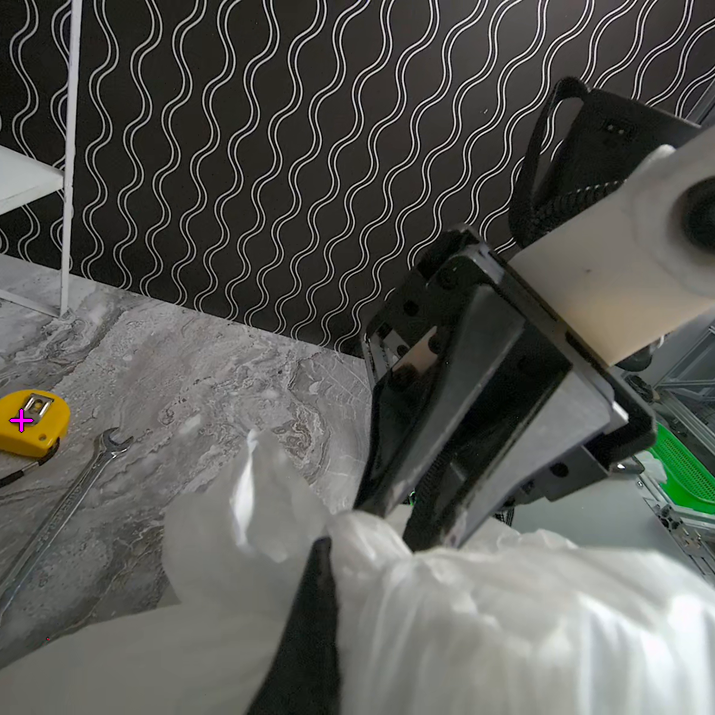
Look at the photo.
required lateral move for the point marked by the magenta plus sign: left
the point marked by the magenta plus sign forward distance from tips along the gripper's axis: 0.214 m
